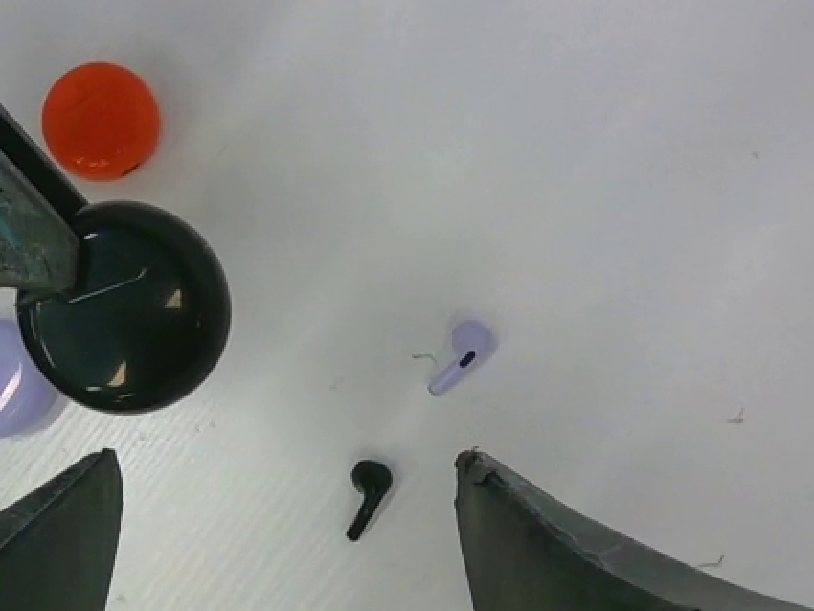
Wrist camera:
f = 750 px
object width the black round case (millimeters) ... 36
the red disc span across (millimeters) ... 49
the lavender bud camera range (millimeters) ... 292
greater camera distance (the black round case, the red disc) ... red disc
